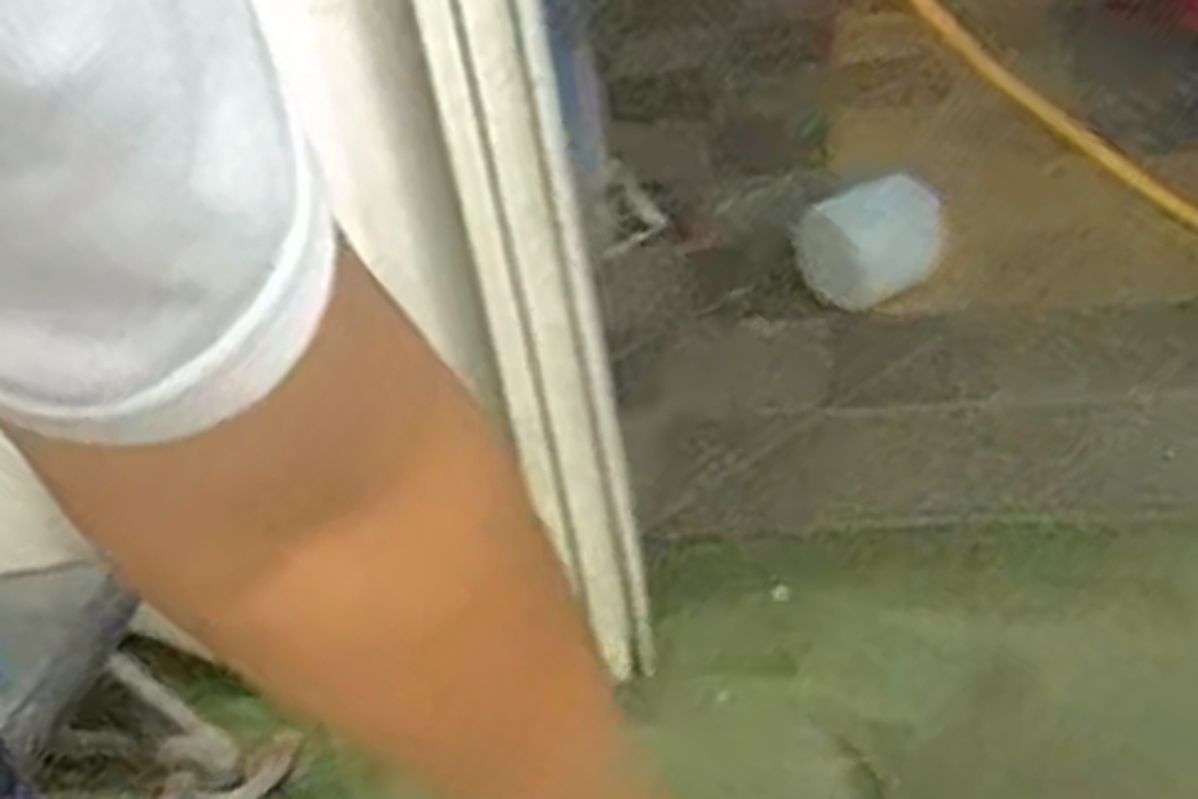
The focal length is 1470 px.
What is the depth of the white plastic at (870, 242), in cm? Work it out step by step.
Opposite edges: (799, 276), (944, 210)
Actual size ~ 20.7 cm
Size in the image = sqrt((944 - 799)**2 + (276 - 210)**2) = 159 px
Depth = focal length * actual size / size in the image = 1470 * 20.7 / 159 = 191.4 cm
